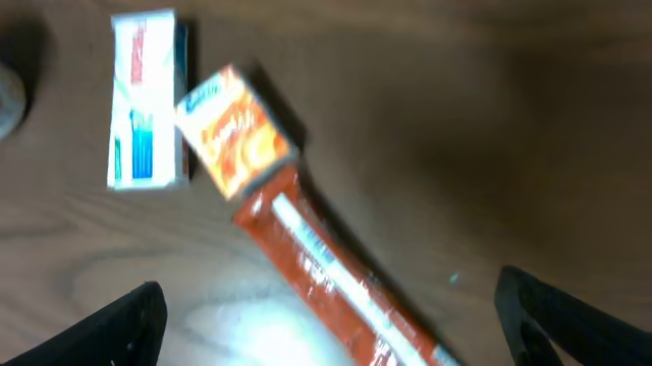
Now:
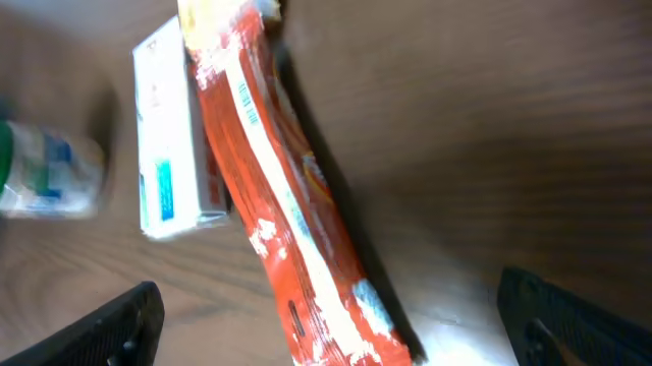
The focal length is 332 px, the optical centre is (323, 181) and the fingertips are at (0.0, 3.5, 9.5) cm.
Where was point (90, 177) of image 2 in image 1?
[10, 111]
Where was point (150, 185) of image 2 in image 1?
[125, 148]
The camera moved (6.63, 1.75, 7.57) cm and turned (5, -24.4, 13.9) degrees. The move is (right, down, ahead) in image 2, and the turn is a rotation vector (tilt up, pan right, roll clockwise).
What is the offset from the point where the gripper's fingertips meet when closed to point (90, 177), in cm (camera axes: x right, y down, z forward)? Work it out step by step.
Match in image 1: (10, 111)
Lens distortion: small
With the camera's turn undone = (10, 111) rotated by (-5, 24.4, -13.9) degrees = (207, 198)
Shift in x = 207 − 90 = 117 px
Pixels from centre = 207 − 323 = -116 px
Depth = (focal length × move right − pixels from centre × move ahead) / shift = (332 × 6.63 − (-116) × 7.57) / 117 = (2201.16 − (-878.12)) / 117 = 3079.28 / 117 = 26.3 cm
Right of the camera ≈ -18.7 cm
Down from the camera ≈ -0.3 cm
Offset = (right, down, depth) − fingertips = (-18.7, -0.3, 26.3) − (0.0, 3.5, 9.5) = (-18.7, -3.8, 16.8) cm
Would the fingertips close on that exact spot? no
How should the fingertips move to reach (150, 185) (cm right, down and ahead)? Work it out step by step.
Match in image 1: (125, 148)
Lens distortion: small
With the camera's turn undone = (125, 148) rotated by (-5, 24.4, -13.9) degrees = (286, 206)
Shift in x = 286 − 150 = 136 px
Pixels from centre = 286 − 323 = -37 px
Depth = (focal length × move right − pixels from centre × move ahead) / shift = (332 × 6.63 − (-37) × 7.57) / 136 = (2201.16 − (-280.09)) / 136 = 2481.25 / 136 = 18.2 cm
Right of the camera = (x − centre x) × depth / focal length = (150 − 323) × 18.2 / 332 = -9.5 cm
Down from the camera = (y − centre y) × depth / focal length = (185 − 181) × 18.2 / 332 = 0.2 cm
Offset = (right, down, depth) − fingertips = (-9.5, 0.2, 18.2) − (0.0, 3.5, 9.5) = (-9.5, -3.3, 8.7) cm
Would the fingertips close on that exact spot? no
